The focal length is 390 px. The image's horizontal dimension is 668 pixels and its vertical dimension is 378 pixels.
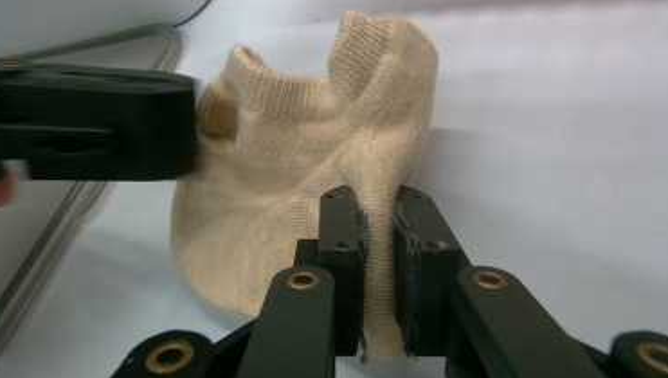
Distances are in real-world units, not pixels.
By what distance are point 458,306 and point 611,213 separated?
0.060m

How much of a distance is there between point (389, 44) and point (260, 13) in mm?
173

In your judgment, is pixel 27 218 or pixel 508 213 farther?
pixel 27 218

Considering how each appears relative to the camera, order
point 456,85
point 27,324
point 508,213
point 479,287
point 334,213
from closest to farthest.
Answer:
1. point 479,287
2. point 334,213
3. point 508,213
4. point 456,85
5. point 27,324

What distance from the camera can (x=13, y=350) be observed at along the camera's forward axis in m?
0.166

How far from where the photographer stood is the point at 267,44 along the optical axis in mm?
210

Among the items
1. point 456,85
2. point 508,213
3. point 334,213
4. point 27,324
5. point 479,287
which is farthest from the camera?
point 27,324

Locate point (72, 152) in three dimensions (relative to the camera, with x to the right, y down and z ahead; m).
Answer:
(-0.058, -0.008, 0.088)

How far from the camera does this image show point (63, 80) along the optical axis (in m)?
0.090

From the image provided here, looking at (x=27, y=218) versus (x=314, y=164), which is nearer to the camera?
(x=314, y=164)

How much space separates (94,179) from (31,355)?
0.117 metres

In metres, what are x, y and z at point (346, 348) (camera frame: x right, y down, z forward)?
(0.003, 0.031, 0.075)

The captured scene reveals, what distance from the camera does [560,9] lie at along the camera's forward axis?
14.0 centimetres

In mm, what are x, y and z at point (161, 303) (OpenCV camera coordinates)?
(-64, 43, 145)

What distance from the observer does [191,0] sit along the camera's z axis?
260 millimetres

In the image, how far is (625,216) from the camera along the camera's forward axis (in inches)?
3.78

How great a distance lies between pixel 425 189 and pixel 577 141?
1.78 inches

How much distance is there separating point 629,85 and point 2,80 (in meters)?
0.161

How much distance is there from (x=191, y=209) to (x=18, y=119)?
0.161ft

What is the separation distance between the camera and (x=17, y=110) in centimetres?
8.6

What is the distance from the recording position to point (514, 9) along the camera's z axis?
0.490ft

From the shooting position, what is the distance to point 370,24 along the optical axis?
84 mm

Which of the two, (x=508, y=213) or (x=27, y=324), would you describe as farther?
(x=27, y=324)
